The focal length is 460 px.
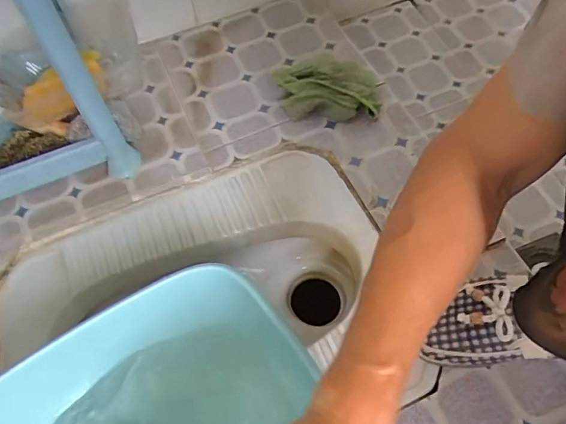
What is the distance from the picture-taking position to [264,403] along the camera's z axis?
1.617ft

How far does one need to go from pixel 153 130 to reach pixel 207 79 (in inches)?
5.09

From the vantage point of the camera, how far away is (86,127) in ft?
2.019

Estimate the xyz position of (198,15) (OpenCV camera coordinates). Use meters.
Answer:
(-0.150, -0.347, 0.819)

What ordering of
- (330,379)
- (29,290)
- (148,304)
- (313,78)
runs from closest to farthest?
(330,379)
(148,304)
(29,290)
(313,78)

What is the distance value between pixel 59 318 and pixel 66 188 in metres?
0.188

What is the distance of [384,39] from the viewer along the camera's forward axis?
0.934 m

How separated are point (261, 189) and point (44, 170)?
11.49 inches

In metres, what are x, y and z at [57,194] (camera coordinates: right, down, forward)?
(-0.323, -0.025, 0.664)

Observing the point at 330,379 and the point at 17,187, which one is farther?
the point at 17,187

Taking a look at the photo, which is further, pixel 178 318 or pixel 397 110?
pixel 397 110

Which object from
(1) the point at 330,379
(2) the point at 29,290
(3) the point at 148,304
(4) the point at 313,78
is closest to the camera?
(1) the point at 330,379

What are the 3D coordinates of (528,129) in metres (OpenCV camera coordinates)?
(0.148, -0.050, 0.280)

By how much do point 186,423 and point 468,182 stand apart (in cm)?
37.6

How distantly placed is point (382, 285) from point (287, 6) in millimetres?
683

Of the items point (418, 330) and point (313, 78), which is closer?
point (418, 330)

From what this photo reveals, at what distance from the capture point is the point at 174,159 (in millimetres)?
687

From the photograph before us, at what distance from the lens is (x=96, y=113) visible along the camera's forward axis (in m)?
0.599

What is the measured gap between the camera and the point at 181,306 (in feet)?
1.569

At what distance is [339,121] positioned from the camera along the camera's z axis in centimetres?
69.1

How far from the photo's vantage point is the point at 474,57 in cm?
89.5

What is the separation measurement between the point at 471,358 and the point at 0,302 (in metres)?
0.568

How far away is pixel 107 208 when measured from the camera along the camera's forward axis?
64.7 cm
